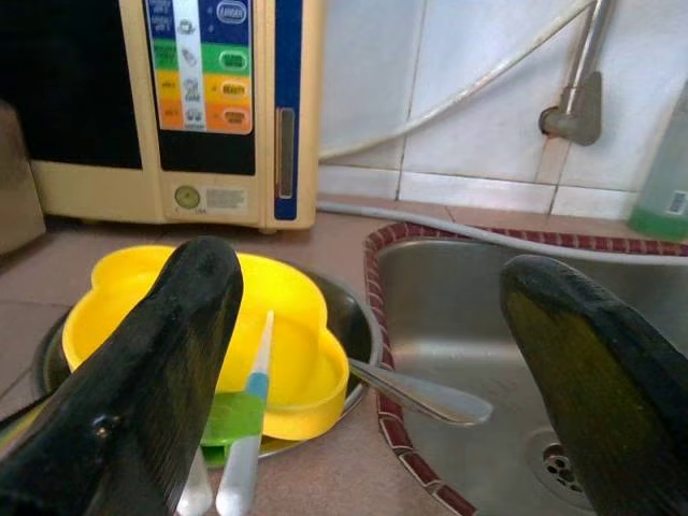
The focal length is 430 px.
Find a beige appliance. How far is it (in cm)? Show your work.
Position in the image: (166, 110)
Edges: (19, 114), (318, 114)
Apparent span = 318 - 19 = 299 px
Physical span ~ 21.3 cm
Depth = focal length * physical span / apparent span = 430 * 21.3 / 299 = 30.6 cm
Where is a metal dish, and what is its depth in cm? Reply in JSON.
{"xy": [352, 323], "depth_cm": 24.8}
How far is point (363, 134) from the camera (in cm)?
48.2
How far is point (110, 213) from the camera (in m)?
0.338
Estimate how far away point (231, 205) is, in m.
0.341
